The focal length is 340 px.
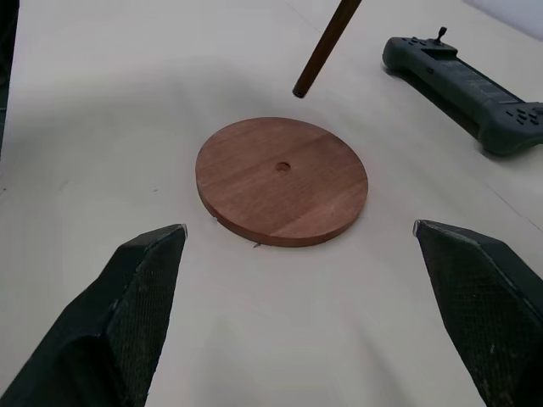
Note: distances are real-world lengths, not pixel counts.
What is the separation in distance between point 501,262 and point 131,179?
249 mm

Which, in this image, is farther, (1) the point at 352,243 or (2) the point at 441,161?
(2) the point at 441,161

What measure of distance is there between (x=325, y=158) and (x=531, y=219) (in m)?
0.181

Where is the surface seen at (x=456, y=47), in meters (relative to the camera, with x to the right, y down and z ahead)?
(0.294, -0.244, 0.515)

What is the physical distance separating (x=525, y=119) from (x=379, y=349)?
0.276 m

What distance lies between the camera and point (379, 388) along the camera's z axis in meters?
0.175

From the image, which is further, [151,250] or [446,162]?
[446,162]

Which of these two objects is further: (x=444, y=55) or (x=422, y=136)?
(x=444, y=55)

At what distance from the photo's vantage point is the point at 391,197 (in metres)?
0.277

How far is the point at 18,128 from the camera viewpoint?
0.944 ft

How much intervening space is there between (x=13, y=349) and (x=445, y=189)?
32.4 centimetres

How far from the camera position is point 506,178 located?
0.313m

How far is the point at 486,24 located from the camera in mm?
593

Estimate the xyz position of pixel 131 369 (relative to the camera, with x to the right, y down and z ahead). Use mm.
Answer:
(-26, 32, 63)

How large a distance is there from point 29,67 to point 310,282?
36.8 centimetres

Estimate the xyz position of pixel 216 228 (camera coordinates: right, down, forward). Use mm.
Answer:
(-36, 18, 239)

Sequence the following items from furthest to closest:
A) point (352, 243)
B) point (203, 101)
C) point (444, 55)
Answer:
point (444, 55)
point (203, 101)
point (352, 243)

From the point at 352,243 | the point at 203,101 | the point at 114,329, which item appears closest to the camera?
the point at 114,329

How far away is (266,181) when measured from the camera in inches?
10.28

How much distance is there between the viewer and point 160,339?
8.0 centimetres

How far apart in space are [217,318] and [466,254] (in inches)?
5.81

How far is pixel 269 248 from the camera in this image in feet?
0.763

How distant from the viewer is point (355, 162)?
11.29 inches
